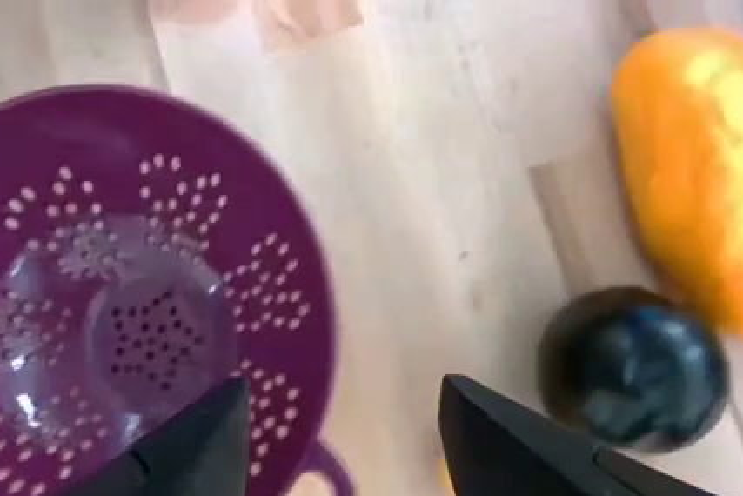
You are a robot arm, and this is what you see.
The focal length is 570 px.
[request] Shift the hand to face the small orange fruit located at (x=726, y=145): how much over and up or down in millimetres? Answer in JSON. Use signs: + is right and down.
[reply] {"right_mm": 119, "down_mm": -43}
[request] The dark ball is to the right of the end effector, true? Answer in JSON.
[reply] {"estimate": true}
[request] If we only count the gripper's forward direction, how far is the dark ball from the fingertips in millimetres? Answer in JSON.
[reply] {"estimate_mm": 63}
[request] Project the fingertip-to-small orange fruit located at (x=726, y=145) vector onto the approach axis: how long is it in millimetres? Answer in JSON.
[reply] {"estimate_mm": 85}
